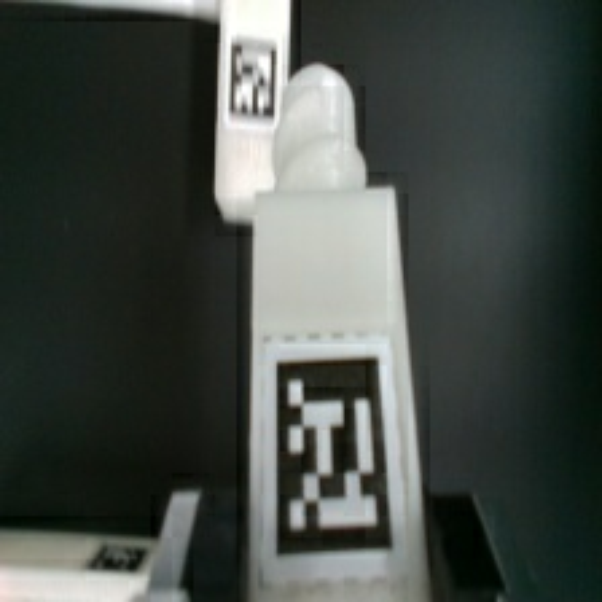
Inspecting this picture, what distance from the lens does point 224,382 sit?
20.5 centimetres

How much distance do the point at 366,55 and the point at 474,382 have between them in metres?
0.109

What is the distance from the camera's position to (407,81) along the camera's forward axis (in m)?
0.220

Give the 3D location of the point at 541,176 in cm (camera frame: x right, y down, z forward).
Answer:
(12.4, -3.6, 22.4)

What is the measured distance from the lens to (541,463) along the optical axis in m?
0.216

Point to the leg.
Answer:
(323, 323)

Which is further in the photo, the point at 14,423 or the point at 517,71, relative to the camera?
the point at 517,71

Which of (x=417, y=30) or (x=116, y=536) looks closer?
(x=116, y=536)

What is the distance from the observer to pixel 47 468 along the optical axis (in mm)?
196

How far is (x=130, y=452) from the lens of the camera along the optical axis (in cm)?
20.0

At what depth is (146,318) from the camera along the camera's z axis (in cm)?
20.3

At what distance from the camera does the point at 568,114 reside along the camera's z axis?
227mm

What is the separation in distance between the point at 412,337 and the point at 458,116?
0.228ft

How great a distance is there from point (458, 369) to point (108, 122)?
18.6cm

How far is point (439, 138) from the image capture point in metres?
0.220

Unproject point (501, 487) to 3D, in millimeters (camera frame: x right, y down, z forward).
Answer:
(98, 54, 214)

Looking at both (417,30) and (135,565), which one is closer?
(135,565)

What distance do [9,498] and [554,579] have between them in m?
0.263
